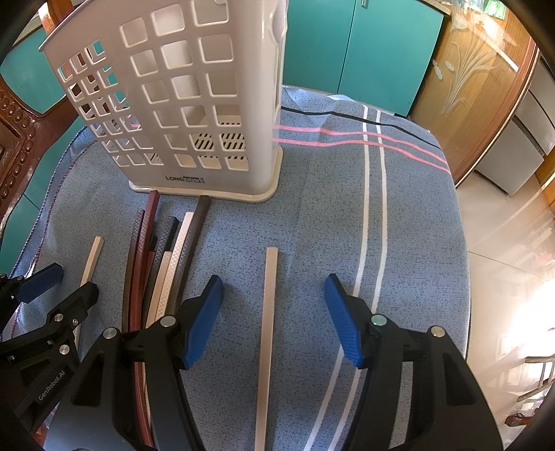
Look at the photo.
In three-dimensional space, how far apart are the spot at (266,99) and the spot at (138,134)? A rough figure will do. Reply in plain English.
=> Roughly 82 millimetres.
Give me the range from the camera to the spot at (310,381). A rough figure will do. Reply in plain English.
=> It's 95 millimetres away.
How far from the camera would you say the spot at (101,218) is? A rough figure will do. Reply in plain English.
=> It's roughly 142 millimetres from the lens.
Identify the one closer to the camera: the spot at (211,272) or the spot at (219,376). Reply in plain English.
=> The closer one is the spot at (219,376).
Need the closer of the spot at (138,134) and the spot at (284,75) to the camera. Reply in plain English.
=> The spot at (138,134).
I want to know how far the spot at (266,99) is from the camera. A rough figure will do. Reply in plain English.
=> Somewhere near 86 millimetres.
